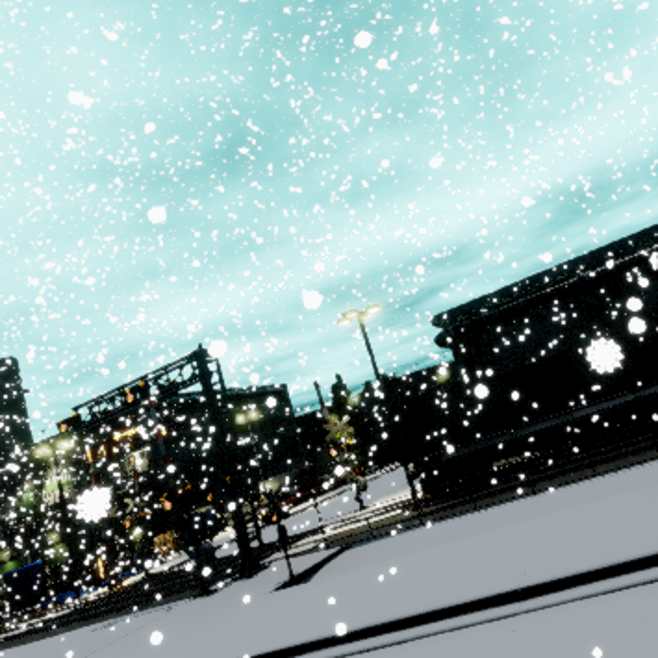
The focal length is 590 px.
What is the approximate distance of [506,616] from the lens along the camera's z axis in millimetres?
9711

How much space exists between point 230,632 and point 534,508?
864cm

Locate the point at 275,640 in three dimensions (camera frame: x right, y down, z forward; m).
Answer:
(-0.93, 6.12, 12.79)

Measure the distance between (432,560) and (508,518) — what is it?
389cm

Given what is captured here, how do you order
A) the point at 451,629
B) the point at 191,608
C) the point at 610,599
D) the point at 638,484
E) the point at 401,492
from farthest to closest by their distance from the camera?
the point at 401,492
the point at 191,608
the point at 638,484
the point at 451,629
the point at 610,599

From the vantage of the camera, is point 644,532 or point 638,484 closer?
point 644,532

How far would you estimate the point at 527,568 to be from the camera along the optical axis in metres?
11.0

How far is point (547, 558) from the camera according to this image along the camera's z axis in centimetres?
1105

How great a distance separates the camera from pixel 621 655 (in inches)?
277

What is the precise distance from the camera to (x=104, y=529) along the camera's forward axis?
41297 millimetres

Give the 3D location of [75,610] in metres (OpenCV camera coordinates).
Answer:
(-12.57, 14.14, 34.06)

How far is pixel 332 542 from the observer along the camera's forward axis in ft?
79.0

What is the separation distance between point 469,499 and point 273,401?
14632 mm

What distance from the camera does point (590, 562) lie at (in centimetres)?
977

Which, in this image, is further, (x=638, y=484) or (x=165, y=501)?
(x=165, y=501)

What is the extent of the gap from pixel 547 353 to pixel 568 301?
3966 millimetres

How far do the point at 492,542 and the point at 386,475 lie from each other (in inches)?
2159

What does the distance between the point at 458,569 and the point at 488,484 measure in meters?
10.9

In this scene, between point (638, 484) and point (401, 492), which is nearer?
point (638, 484)

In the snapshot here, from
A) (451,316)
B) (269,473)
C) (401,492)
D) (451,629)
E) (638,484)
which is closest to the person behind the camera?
(451,629)

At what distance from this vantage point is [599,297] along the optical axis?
128 feet

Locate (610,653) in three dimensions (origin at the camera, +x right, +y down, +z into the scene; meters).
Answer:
(3.43, 3.87, 7.19)

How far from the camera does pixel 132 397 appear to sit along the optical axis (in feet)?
87.1
